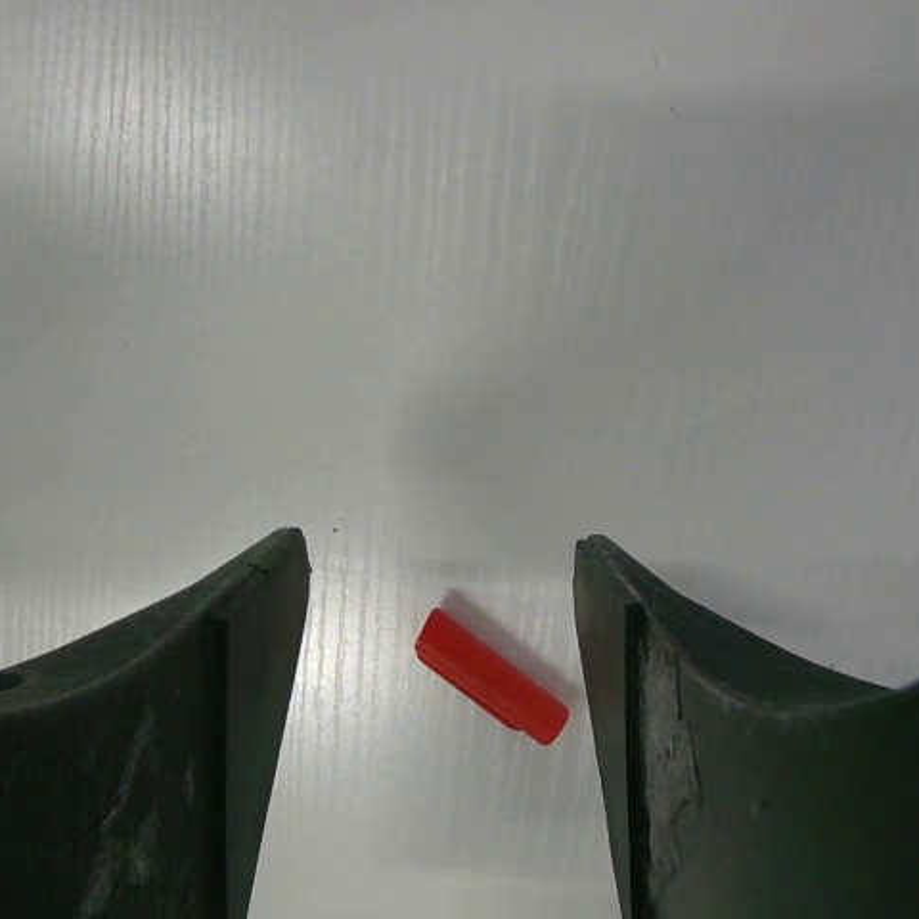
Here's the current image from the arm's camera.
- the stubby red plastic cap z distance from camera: 18.1 cm
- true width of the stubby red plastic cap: 1.2 cm
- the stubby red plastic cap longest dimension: 4.1 cm
